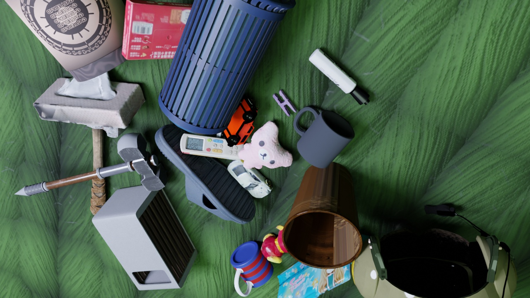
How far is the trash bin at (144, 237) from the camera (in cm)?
88.5
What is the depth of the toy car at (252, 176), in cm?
78.5
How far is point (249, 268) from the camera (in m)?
0.839
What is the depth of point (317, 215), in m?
0.631
